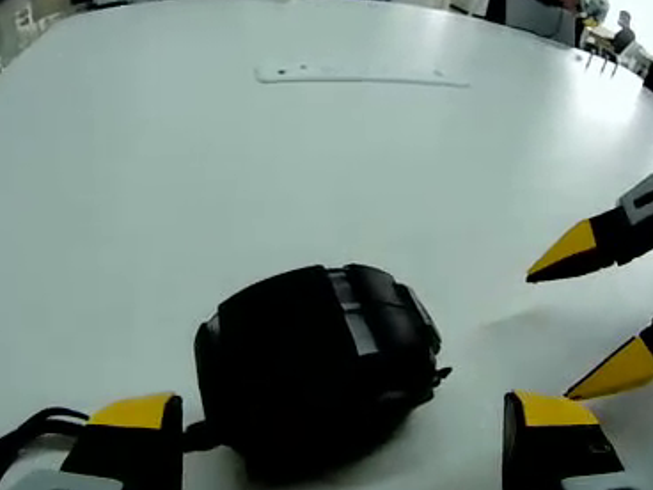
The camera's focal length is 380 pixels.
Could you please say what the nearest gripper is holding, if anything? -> Nothing firmly held
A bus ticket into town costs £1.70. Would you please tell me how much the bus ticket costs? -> The bus ticket costs £1.70.
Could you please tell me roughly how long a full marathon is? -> About 42 kilometres
The spot at (620, 84) vs the spot at (318, 22), which is nearer the lens? -> The nearer one is the spot at (318, 22).
what is distance of the spot at (632, 284) to the camera
(Unit: m) -> It's roughly 0.249 m from the lens.
How far away from the viewer does the tape measure near (318, 368) sit? (Unit: m) -> I'd estimate 0.099 m.
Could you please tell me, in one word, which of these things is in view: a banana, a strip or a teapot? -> Strip
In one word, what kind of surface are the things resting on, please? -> Table
